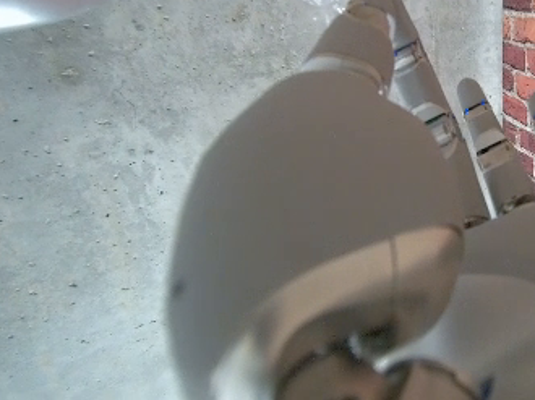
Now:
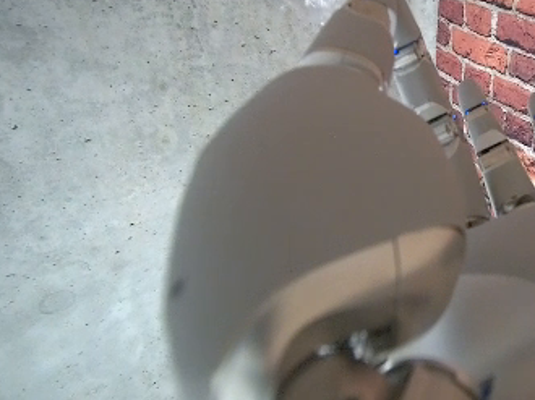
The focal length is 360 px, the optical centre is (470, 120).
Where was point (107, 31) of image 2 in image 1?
[225, 105]
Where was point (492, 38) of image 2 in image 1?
out of view
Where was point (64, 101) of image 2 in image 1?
[192, 166]
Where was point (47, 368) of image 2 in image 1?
out of view
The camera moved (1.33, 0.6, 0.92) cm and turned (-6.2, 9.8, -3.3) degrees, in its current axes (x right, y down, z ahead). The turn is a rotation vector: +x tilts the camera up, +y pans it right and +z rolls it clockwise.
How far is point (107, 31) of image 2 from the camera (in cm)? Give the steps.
Match in image 1: (225, 105)
Lens distortion: small, but non-square pixels can throw off triangulation
Depth by eye: about 60.8 cm
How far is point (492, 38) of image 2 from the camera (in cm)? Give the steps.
Match in image 1: out of view, so can't triangulate
Depth by eye: about 83.1 cm
